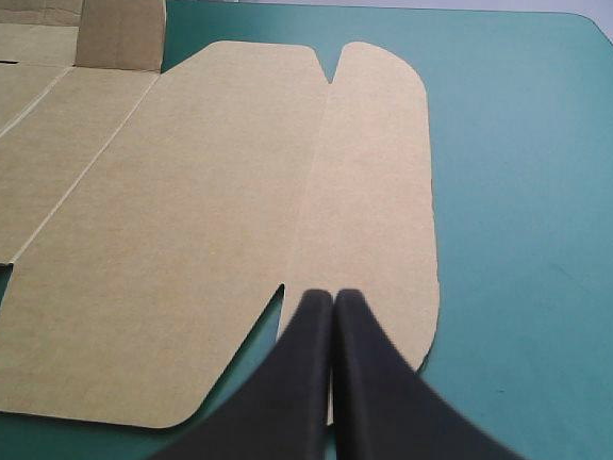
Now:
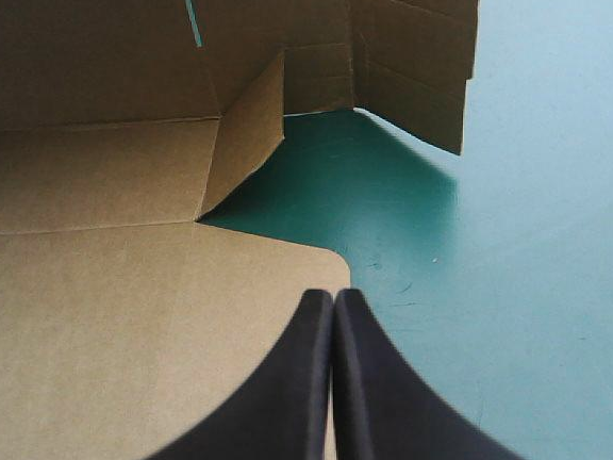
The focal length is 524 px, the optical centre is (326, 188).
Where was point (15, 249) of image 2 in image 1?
out of view
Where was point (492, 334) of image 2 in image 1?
hidden
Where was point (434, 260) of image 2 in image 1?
hidden
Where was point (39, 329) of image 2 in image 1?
out of view
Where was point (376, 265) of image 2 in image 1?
hidden
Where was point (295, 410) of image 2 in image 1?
on the gripper
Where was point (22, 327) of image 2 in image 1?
out of view
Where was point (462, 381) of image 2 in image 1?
hidden
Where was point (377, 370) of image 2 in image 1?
on the gripper
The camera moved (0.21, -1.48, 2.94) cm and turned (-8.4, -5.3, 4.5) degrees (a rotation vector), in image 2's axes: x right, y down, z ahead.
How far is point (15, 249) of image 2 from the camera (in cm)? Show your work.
Match in image 1: out of view, so can't triangulate
Depth by eye ≈ 32.1 cm
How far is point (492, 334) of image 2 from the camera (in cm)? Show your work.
Match in image 1: hidden, so can't triangulate
Depth by eye ≈ 26.4 cm
